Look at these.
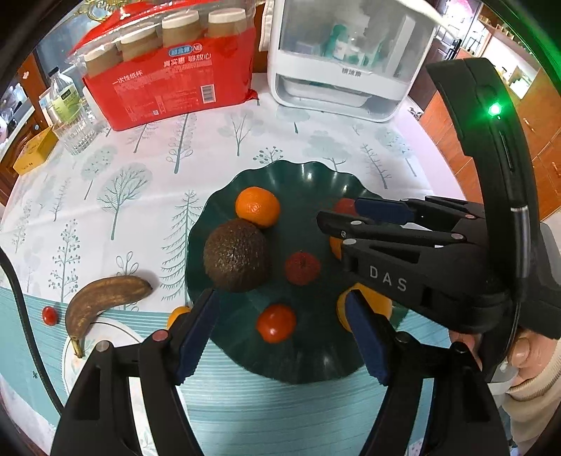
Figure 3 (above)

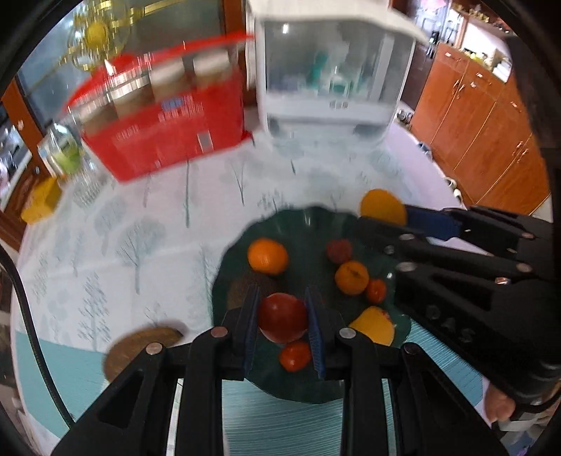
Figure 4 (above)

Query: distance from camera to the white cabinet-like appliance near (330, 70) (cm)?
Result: about 25.9 centimeters
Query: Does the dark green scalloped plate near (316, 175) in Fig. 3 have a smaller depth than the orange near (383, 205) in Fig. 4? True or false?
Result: false
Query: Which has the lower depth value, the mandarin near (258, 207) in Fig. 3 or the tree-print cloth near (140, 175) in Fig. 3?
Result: the mandarin
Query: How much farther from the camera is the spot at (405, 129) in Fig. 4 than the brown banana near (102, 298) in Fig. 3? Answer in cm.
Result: 150.7 centimeters
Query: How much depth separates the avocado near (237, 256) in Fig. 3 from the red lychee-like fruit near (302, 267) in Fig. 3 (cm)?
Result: about 2.6 centimeters
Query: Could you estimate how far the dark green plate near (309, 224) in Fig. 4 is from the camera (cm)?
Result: about 28.1 centimeters
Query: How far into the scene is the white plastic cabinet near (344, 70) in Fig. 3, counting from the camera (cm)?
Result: about 24.3 centimeters
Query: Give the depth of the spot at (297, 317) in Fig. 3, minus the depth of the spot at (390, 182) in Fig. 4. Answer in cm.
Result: -14.5 centimeters
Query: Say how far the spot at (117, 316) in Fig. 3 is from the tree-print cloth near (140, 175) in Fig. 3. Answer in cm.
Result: about 19.3 centimeters
